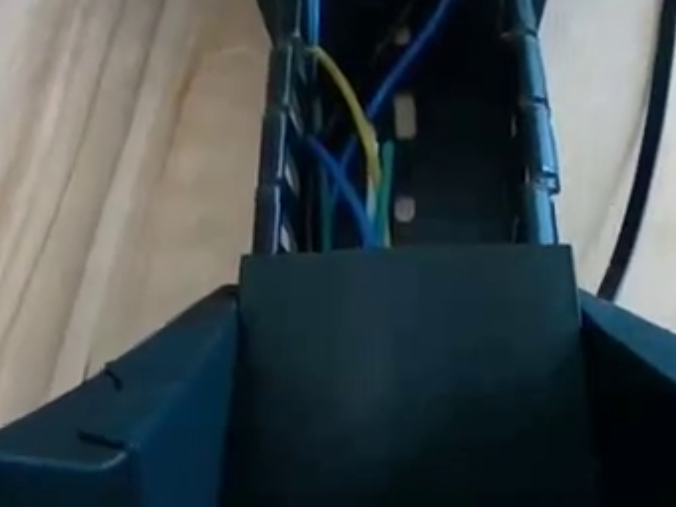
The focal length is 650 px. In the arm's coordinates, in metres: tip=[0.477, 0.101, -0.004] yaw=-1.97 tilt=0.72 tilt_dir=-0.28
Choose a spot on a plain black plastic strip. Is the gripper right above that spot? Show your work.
Plain black plastic strip: at (667, 28)
Where the gripper would land: (417, 321)
Offset right in the picture ≈ 0.063 m
Offset up in the picture ≈ 0.077 m
Picture right, in the arm's axes = (cos(yaw), sin(yaw)) = (cos(-1.97), sin(-1.97)) = (-0.389, -0.921)
Picture up, in the arm's axes = (-sin(yaw), cos(yaw)) = (0.921, -0.389)
Move = offset right · picture right + offset up · picture up = 0.063 · (-0.389, -0.921) + 0.077 · (0.921, -0.389) = (0.046, -0.088) m
Target = tip + move = (0.477, 0.101) + (0.046, -0.088) = (0.523, 0.013) m
Length of the move = √(0.046² + (-0.088)²) = 0.099 m
Lined up (within 0.02 m)? 0.099 ≥ 0.02, so no
